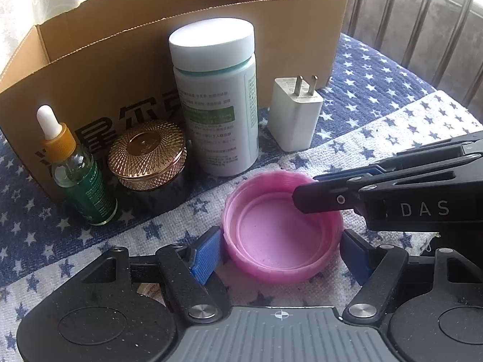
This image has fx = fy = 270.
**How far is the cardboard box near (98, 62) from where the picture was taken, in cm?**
12.3cm.

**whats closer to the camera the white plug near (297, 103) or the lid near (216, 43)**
The lid.

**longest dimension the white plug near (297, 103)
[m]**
0.059m.

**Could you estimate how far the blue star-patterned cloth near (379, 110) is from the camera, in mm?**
268mm.

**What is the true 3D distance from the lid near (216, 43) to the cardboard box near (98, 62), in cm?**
7.6cm.

